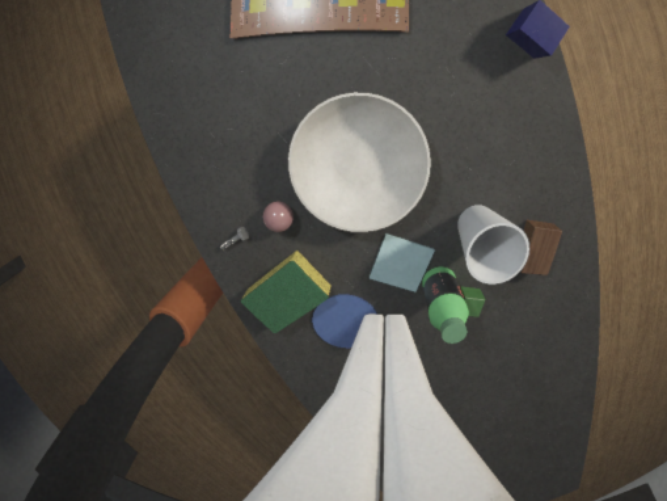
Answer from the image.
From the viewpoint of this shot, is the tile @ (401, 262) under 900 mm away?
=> yep
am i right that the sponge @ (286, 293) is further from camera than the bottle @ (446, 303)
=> yep
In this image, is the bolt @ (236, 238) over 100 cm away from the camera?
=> nope
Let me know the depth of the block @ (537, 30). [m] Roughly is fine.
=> 0.27 m
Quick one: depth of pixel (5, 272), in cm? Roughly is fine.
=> 147 cm
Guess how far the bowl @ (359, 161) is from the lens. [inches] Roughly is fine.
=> 16 in
